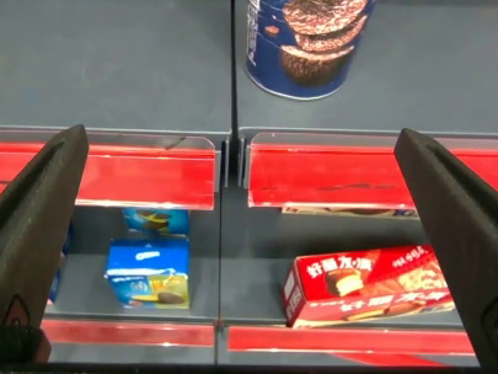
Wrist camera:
How wide do my fingers need to spread to hold the dark blue cracker box at pixel x=148, y=262?
a) 96 millimeters b) 53 millimeters

a) 96 millimeters

Estimate the camera's range to the dark blue cracker box at pixel x=148, y=262.
a) 762 millimeters b) 481 millimeters

b) 481 millimeters

